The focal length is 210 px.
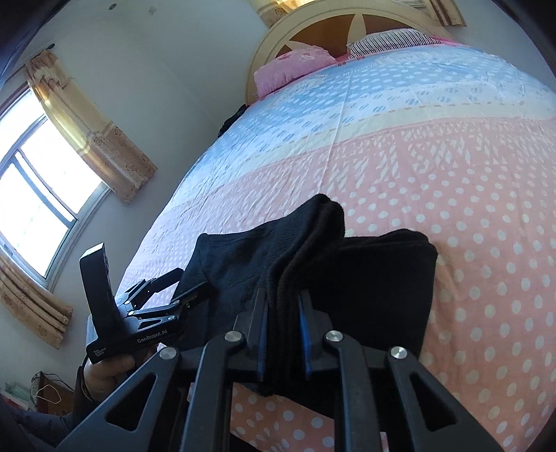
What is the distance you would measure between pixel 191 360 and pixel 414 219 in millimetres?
199

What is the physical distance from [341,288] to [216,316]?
136 mm

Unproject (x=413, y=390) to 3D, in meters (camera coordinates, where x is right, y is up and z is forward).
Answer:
(0.042, -0.047, 0.045)

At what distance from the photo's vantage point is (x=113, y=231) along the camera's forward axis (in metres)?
1.182

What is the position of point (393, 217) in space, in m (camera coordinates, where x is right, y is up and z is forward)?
(0.110, 0.021, 0.187)

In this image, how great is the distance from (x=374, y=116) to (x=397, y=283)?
1.178 ft

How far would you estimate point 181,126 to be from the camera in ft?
5.449

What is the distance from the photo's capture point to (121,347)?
0.470 ft

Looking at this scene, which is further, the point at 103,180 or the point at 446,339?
the point at 103,180

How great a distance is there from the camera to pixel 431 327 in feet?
0.369

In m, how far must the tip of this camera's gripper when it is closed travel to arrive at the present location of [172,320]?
0.116

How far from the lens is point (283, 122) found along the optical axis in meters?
0.589

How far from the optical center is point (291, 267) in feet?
0.396

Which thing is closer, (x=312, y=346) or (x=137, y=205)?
(x=312, y=346)

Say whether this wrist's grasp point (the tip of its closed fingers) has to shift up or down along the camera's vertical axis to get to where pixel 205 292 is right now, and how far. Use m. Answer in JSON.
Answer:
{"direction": "down", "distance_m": 0.024}

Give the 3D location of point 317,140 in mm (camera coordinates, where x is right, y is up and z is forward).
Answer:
(74, 201, 397)

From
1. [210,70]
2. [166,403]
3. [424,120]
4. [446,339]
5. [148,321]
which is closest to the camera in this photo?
[166,403]

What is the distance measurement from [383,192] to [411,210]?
0.047 m

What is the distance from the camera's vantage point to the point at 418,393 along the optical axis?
47 mm

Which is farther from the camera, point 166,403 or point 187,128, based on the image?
point 187,128

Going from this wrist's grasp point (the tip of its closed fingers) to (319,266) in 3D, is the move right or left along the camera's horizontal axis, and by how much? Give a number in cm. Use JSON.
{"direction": "right", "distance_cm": 2.3}

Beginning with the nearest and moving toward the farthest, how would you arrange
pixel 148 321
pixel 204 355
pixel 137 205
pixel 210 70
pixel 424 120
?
pixel 204 355, pixel 148 321, pixel 424 120, pixel 137 205, pixel 210 70

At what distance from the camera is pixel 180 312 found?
187 millimetres

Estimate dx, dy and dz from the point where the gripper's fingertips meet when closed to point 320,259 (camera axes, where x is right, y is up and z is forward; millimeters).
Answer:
(23, 24, 0)

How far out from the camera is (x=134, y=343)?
0.151 meters

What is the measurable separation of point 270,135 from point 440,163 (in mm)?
477

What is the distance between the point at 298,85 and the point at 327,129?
80.3cm
